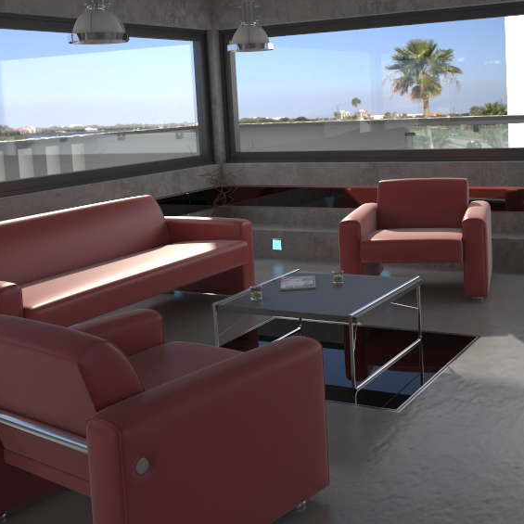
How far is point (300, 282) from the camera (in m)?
5.461
